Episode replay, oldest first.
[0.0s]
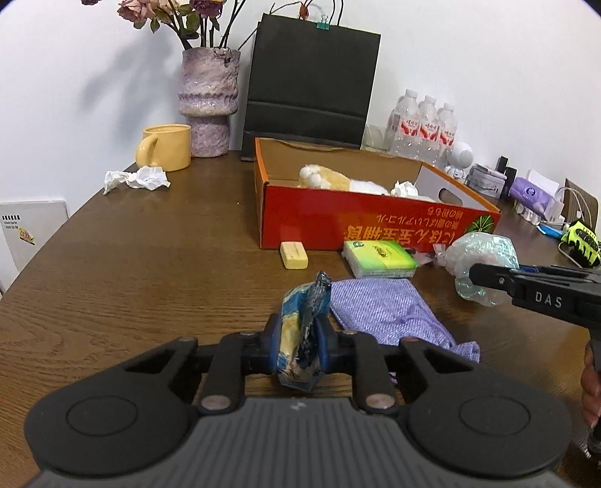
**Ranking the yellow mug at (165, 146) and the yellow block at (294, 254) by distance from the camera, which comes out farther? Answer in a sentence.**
Between the yellow block at (294, 254) and the yellow mug at (165, 146), the one that lies farther from the camera is the yellow mug.

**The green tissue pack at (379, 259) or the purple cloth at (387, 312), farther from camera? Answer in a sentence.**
Of the green tissue pack at (379, 259) and the purple cloth at (387, 312), the one sitting further away is the green tissue pack.

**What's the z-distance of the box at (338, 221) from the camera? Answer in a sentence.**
The scene depth at the box at (338, 221) is 280 mm.

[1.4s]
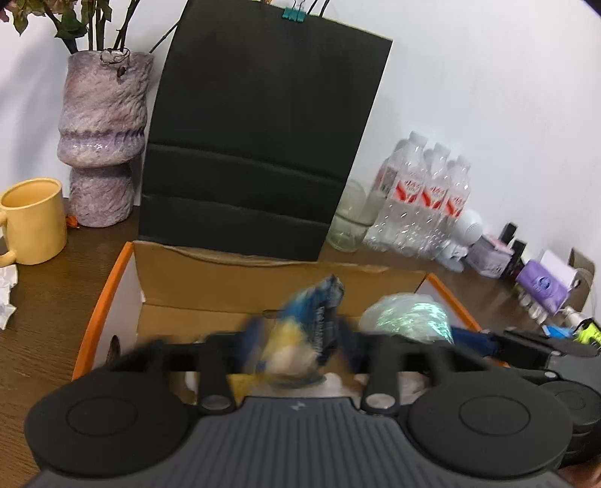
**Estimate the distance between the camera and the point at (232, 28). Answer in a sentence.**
Seen from the camera, the point at (232, 28) lies at a depth of 236 mm.

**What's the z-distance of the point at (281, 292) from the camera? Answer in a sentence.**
The camera sees the point at (281, 292) at a depth of 277 mm.

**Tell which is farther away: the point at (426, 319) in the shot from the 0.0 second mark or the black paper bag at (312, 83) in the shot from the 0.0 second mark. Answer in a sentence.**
Checking the point at (426, 319) in the shot from the 0.0 second mark against the black paper bag at (312, 83) in the shot from the 0.0 second mark, the farther from the camera turns out to be the black paper bag at (312, 83) in the shot from the 0.0 second mark.

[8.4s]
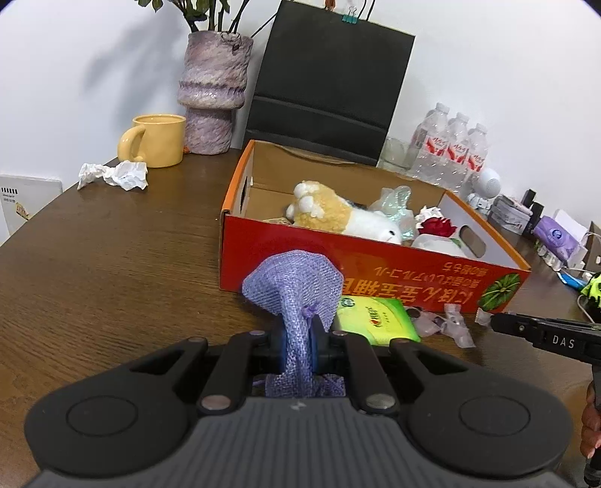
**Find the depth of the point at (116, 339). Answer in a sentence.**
Measured from the camera, the point at (116, 339) is 157 mm away.

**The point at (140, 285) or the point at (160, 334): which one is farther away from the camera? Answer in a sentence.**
Of the point at (140, 285) and the point at (160, 334), the one farther from the camera is the point at (140, 285).

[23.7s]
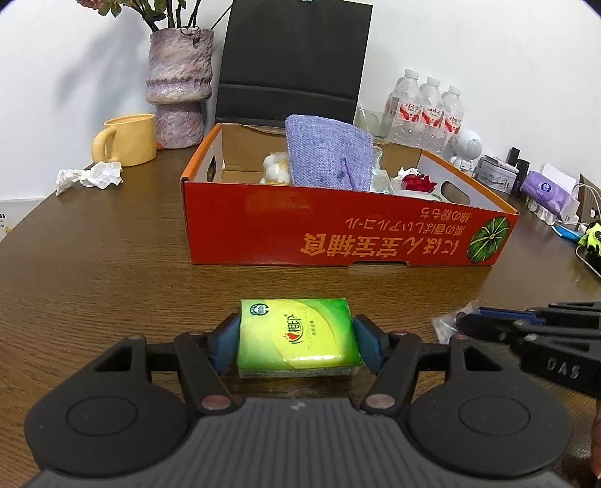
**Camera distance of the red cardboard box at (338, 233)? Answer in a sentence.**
From the viewpoint of this photo, the red cardboard box at (338, 233) is 213 mm away.

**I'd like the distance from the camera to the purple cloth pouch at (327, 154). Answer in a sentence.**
By my estimate, the purple cloth pouch at (327, 154) is 236 mm from the camera.

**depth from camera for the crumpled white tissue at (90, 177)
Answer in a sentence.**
Seen from the camera, the crumpled white tissue at (90, 177) lies at a depth of 306 mm.

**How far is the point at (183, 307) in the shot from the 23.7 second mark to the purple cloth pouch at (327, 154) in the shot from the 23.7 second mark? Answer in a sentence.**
The Euclidean distance from the point at (183, 307) in the shot from the 23.7 second mark to the purple cloth pouch at (327, 154) in the shot from the 23.7 second mark measures 171 mm.

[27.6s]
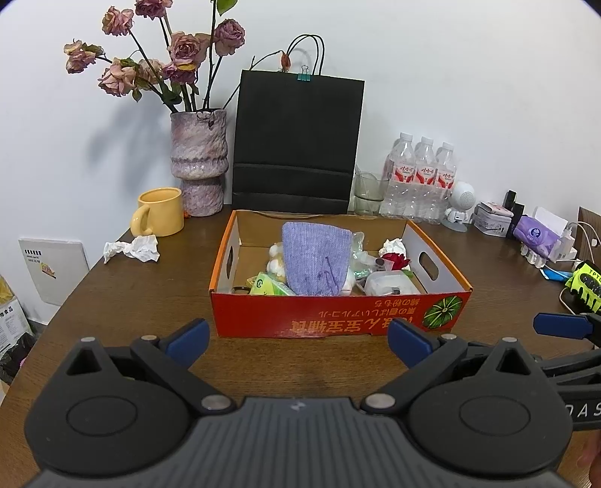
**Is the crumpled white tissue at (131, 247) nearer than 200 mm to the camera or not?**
Nope

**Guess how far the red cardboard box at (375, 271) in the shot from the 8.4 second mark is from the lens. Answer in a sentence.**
The distance from the camera to the red cardboard box at (375, 271) in the shot from the 8.4 second mark is 215 mm.

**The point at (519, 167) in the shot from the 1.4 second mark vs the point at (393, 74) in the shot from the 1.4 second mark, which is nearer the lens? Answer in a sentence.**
Weighing the point at (519, 167) in the shot from the 1.4 second mark against the point at (393, 74) in the shot from the 1.4 second mark for camera distance, the nearer is the point at (393, 74) in the shot from the 1.4 second mark.

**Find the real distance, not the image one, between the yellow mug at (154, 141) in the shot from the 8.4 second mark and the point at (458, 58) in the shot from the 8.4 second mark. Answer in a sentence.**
The direct distance between the yellow mug at (154, 141) in the shot from the 8.4 second mark and the point at (458, 58) in the shot from the 8.4 second mark works out to 671 mm.

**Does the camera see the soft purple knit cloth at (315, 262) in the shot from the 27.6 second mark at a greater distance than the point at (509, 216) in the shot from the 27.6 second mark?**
Nope

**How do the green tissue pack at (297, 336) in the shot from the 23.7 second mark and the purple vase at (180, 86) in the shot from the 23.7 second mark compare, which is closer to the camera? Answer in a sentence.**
Of the green tissue pack at (297, 336) in the shot from the 23.7 second mark and the purple vase at (180, 86) in the shot from the 23.7 second mark, the shallower in depth is the green tissue pack.

